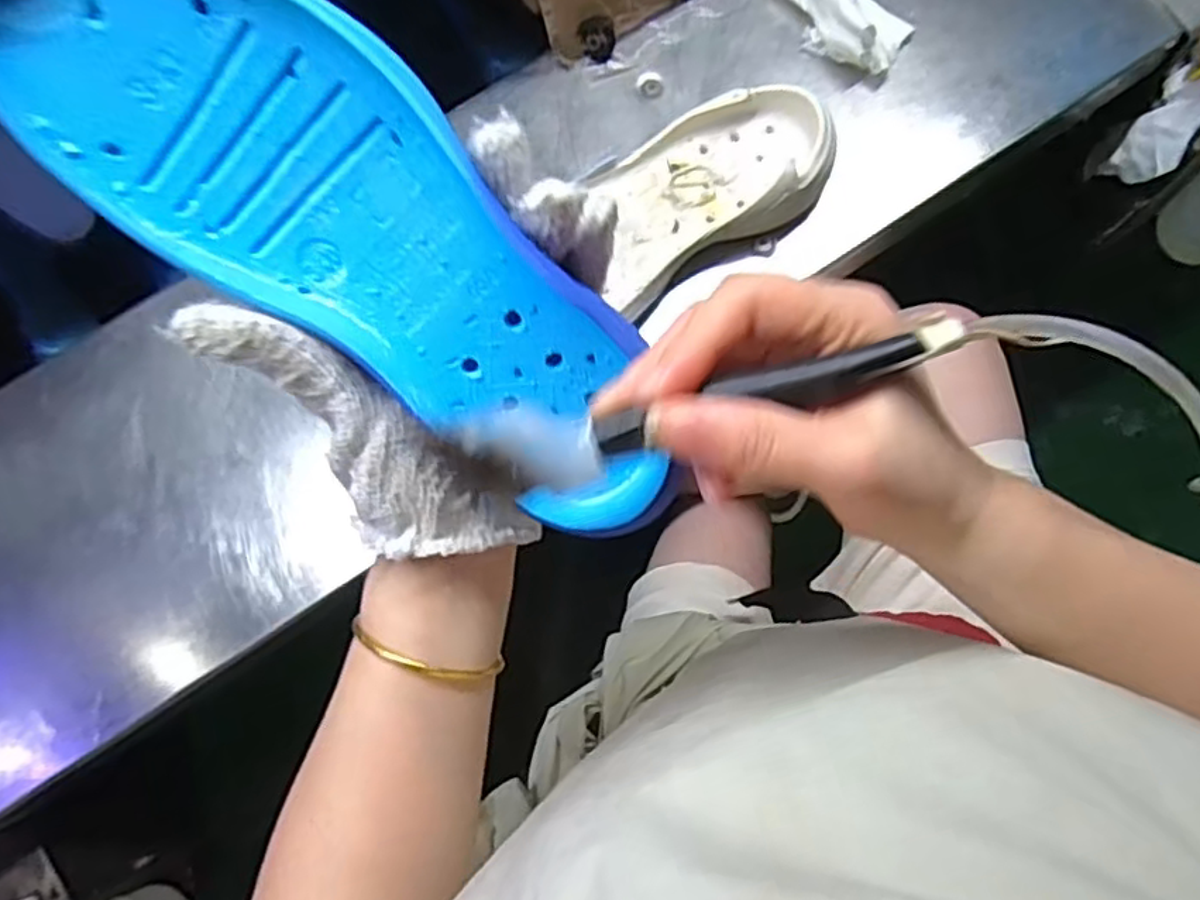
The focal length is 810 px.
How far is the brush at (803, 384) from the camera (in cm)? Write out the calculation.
Edges: (452, 443), (972, 332)
True span across the view ~ 15.9 cm
Span in the image = sqrt((972 - 452)**2 + (443 - 332)**2) = 532 px
Depth = focal length * true span / span in the image = 810 * 15.9 / 532 = 24.2 cm
